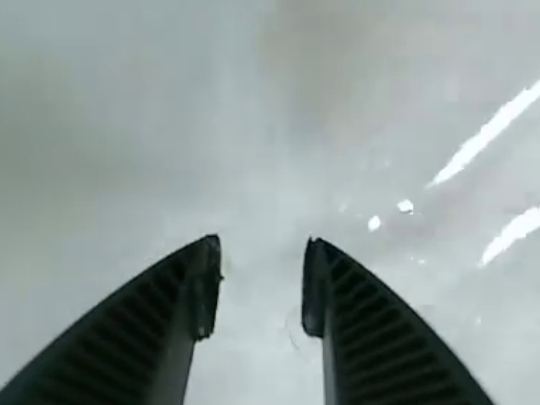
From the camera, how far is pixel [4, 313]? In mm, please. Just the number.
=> 160
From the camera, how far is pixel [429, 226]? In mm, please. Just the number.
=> 153
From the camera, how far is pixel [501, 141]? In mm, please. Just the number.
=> 147
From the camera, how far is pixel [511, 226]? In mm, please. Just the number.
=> 153
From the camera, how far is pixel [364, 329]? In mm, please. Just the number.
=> 108
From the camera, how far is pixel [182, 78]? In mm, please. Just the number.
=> 143
